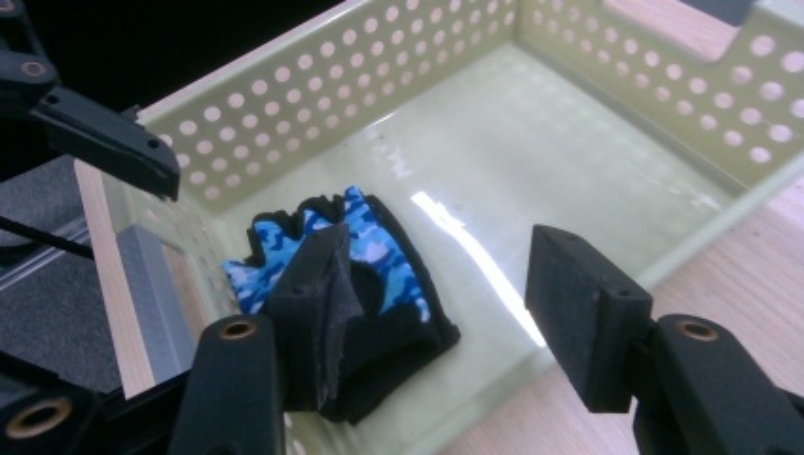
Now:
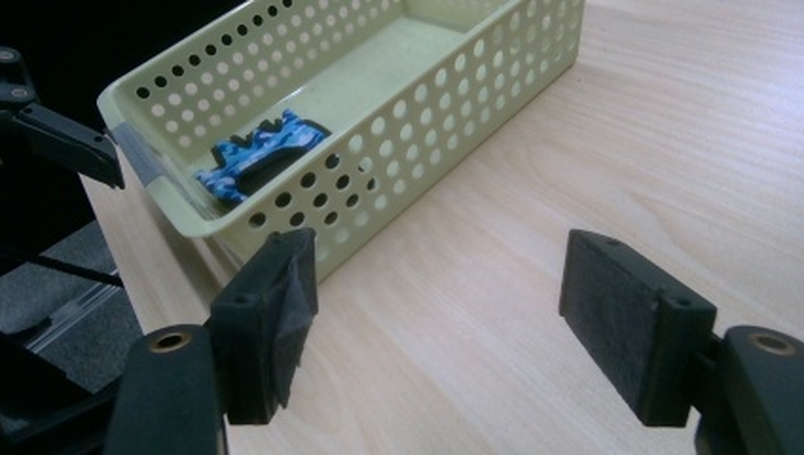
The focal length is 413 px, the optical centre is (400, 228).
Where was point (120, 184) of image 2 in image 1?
moved
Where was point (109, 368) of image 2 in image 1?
hidden
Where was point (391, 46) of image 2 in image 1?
[492, 91]
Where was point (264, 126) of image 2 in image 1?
[319, 205]
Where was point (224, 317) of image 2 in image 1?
on the gripper
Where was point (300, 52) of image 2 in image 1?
[374, 86]
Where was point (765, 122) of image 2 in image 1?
out of view
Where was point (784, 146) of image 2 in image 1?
out of view
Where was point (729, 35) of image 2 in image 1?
out of view
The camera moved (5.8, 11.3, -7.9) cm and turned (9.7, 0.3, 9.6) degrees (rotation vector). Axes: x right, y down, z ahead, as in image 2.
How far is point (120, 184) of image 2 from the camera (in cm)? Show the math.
Same point in image 1: it moved, so can't triangulate
Depth ≈ 18.0 cm
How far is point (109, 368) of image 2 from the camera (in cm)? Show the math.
Same point in image 1: hidden, so can't triangulate
Depth ≈ 109.6 cm
